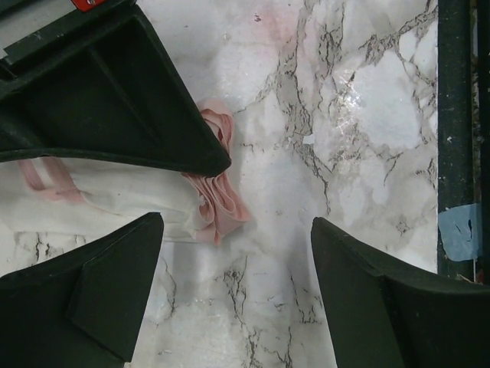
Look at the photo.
Distance from the end of the fingers to the pink garment @ (223, 212), please. In m, please. About 0.020 meters.
